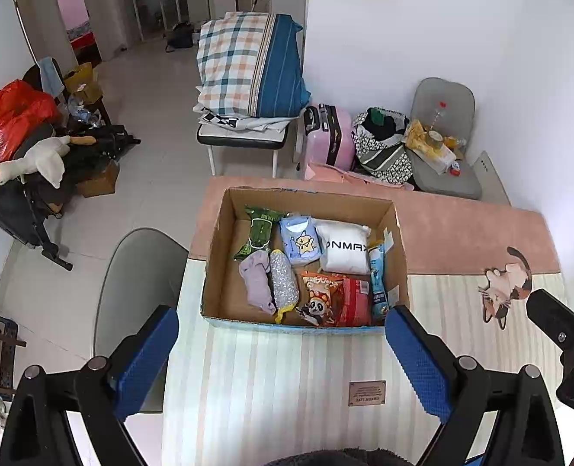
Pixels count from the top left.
depth to the loaded grey chair @ [443, 144] (mm) = 1090
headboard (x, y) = Not in the image.
red pack position in the image = [356, 301]
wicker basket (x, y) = Not in the image.
the lilac cloth z distance from camera (mm) = 468
the spot at pixel [206, 159] or the open cardboard box @ [213, 239] in front = open cardboard box @ [213, 239]
